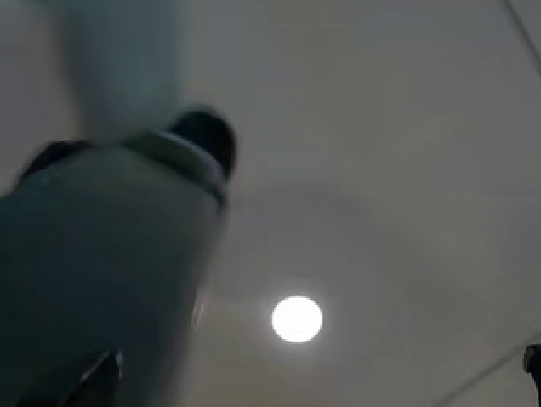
In this picture, how far from the camera is pixel x=463, y=240? In cm, please. Number only. Answer: 63.0
distance camera pixel x=477, y=309
In cm, please. Number only. Answer: 63.9
Depth to pixel x=482, y=74, please. In cm, please. Number only. Answer: 61.0
